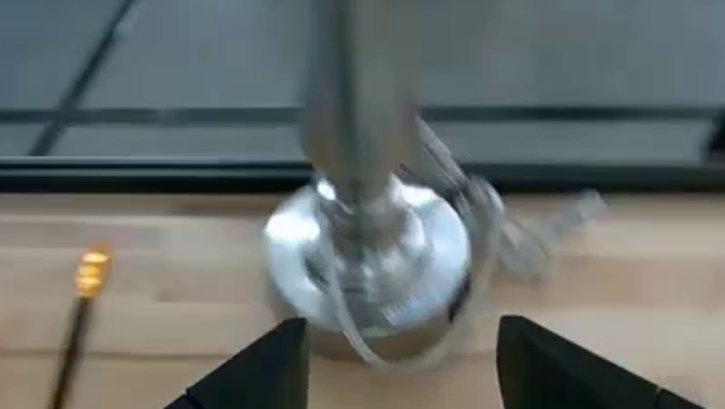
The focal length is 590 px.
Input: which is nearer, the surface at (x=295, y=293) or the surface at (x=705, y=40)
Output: The surface at (x=295, y=293).
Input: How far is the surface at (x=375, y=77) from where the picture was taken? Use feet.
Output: About 0.8 feet from the camera.
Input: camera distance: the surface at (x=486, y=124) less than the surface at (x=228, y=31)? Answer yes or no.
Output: yes
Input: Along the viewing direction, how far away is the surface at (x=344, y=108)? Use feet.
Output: The surface at (x=344, y=108) sits about 0.9 feet away.
